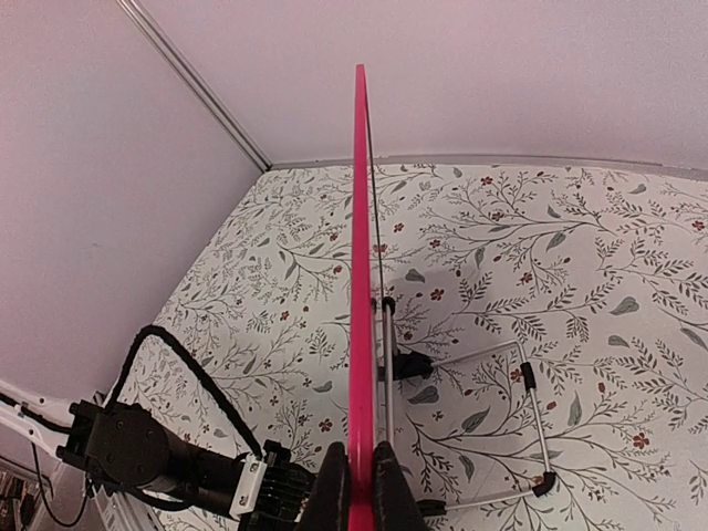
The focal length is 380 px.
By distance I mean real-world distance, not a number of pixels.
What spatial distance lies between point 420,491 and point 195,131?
2.878ft

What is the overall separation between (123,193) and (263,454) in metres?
0.73

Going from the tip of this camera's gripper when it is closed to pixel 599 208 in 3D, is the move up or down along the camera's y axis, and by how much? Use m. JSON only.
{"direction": "up", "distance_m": 0.119}

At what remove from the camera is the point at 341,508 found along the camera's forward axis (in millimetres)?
64

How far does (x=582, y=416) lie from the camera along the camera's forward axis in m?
0.27

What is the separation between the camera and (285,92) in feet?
2.24

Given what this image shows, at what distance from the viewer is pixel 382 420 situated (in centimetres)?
36.8

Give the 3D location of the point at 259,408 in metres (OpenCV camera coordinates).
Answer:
(-0.128, 0.192, 0.463)

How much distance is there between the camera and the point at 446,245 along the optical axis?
0.48 meters

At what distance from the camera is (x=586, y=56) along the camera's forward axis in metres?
0.33

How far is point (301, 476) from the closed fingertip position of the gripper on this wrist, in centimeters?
15.5

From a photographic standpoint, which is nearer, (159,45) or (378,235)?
(378,235)

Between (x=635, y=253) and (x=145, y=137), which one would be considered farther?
(x=145, y=137)

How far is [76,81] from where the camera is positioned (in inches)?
23.26

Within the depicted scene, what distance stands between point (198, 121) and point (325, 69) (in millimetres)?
419

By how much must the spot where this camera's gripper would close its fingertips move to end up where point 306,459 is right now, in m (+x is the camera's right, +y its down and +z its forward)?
(-0.057, 0.169, 0.291)

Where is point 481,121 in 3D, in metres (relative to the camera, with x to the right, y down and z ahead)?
(0.185, -0.211, 0.509)

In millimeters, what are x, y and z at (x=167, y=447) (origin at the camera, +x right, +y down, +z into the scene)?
(-130, 127, 217)

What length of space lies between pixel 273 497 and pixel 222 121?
0.88 m

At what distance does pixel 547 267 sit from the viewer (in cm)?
38.1

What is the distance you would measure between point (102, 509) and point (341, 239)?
66.8 centimetres

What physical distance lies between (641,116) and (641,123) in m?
0.01

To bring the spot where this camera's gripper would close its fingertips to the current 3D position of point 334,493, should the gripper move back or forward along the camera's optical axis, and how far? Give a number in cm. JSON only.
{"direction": "back", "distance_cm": 2.6}

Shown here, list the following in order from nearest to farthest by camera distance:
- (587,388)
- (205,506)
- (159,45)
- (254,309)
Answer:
(205,506), (587,388), (254,309), (159,45)

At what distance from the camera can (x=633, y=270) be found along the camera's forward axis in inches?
12.62

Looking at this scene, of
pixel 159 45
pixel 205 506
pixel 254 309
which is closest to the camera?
pixel 205 506

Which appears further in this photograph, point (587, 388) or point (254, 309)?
point (254, 309)
